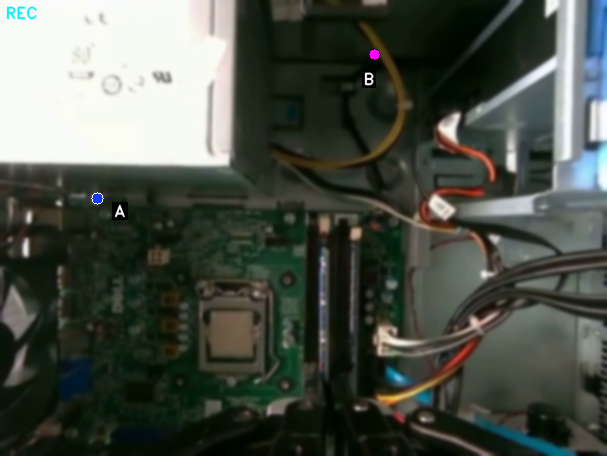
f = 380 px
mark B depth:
10.1 inches
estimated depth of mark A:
10.8 inches
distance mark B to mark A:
8.8 inches
